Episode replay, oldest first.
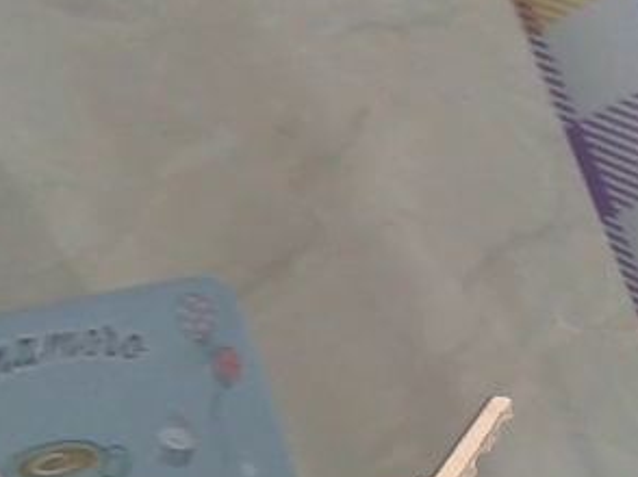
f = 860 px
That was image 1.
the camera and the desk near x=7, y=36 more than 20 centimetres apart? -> Yes
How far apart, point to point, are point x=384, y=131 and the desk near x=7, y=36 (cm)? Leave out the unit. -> 23.4
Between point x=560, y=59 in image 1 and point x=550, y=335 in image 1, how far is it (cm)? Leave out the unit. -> 29.2
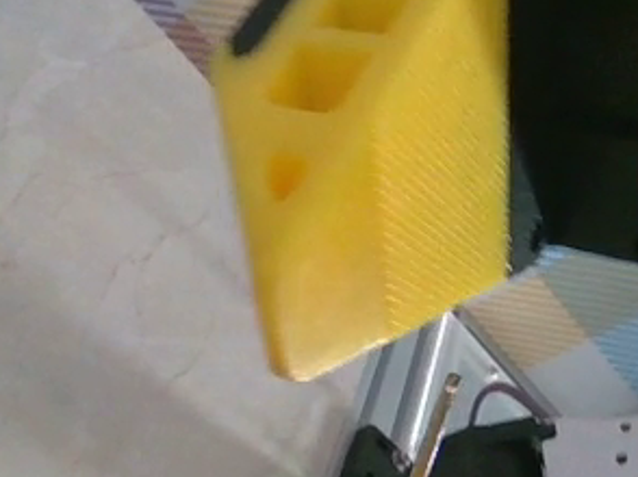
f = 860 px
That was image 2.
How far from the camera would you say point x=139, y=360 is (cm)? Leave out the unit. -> 46.6
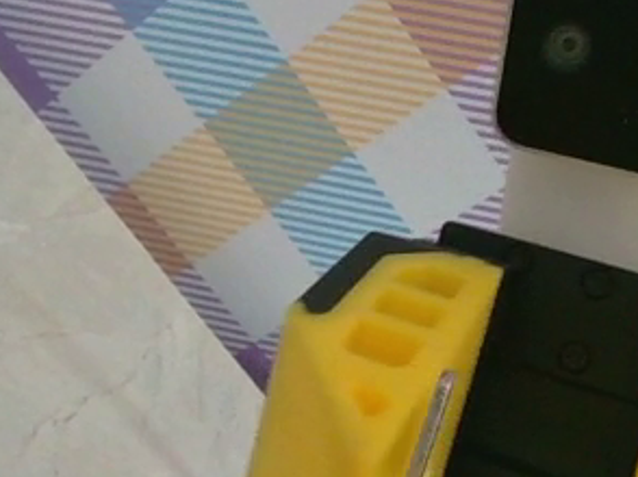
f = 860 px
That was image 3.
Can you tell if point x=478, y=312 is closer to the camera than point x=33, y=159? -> Yes
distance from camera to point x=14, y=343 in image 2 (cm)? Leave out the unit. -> 41.5
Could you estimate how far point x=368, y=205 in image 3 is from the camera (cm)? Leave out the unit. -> 68.6
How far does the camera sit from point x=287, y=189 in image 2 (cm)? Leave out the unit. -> 8.9
